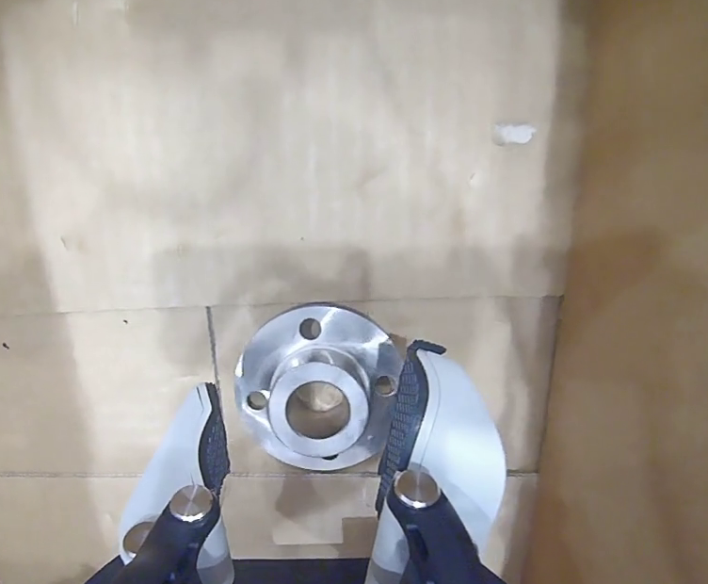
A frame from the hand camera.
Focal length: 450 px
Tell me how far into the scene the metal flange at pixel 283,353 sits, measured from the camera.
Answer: about 13.7 cm
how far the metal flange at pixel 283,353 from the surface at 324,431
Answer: about 2.8 cm
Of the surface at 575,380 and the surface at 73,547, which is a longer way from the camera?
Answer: the surface at 73,547
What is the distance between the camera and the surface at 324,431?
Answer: about 13.9 cm
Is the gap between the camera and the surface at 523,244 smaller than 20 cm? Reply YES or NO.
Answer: YES
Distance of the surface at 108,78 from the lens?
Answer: about 13.3 cm
